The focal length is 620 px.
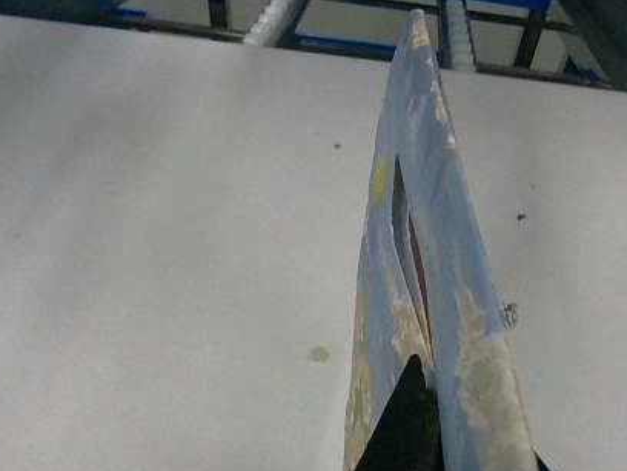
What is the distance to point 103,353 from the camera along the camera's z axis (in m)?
0.310

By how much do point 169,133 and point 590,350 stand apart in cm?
29.4

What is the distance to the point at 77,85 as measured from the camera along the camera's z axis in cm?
45.4

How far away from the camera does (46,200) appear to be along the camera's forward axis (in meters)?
0.380

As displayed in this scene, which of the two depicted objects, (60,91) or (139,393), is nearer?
(139,393)

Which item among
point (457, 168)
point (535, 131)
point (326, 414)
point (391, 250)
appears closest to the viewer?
point (457, 168)

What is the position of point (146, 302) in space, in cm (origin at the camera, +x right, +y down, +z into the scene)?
(-8.5, 3.5, 33.0)

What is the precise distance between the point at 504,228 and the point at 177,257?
193 mm

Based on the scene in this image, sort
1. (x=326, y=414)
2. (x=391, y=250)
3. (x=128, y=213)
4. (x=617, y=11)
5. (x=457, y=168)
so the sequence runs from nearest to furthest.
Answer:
(x=457, y=168) → (x=391, y=250) → (x=326, y=414) → (x=128, y=213) → (x=617, y=11)

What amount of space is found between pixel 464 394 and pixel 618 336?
0.286m

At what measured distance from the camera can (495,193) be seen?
1.280 ft

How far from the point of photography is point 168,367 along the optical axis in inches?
11.98

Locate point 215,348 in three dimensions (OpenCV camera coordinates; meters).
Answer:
(-0.047, 0.056, 0.311)

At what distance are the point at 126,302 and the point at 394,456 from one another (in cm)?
27.9

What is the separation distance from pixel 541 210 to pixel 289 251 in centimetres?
16.3

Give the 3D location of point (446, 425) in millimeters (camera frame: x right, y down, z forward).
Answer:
(17, 24, 76)

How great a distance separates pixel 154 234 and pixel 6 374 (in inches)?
4.02

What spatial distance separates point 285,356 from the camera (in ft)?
1.008

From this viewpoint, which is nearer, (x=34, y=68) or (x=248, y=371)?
(x=248, y=371)

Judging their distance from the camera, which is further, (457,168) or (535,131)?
(535,131)

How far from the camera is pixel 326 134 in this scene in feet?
1.390

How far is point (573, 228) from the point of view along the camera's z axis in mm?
371

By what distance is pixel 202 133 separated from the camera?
423 millimetres
